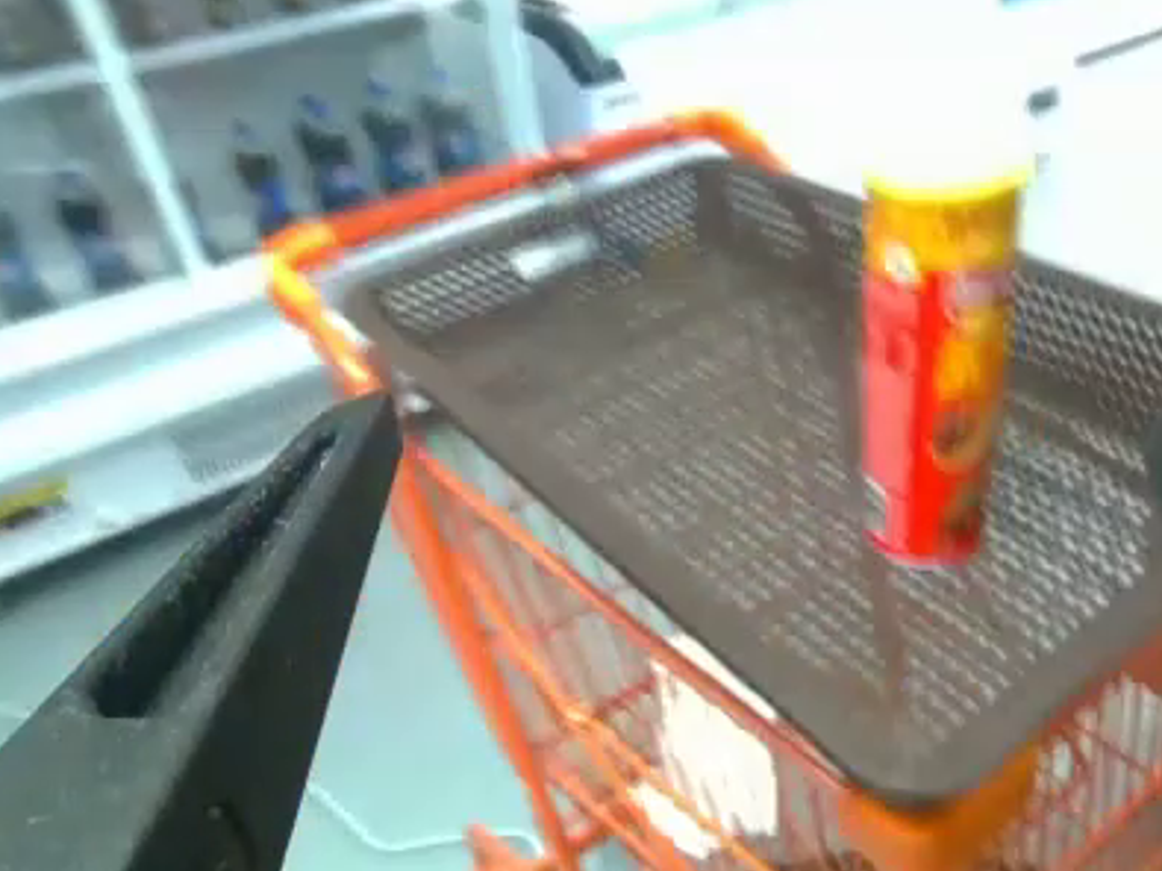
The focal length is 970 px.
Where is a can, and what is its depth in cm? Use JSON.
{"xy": [942, 222], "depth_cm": 38.9}
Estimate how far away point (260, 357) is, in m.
1.629
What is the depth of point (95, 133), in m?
1.459
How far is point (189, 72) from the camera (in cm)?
149.0
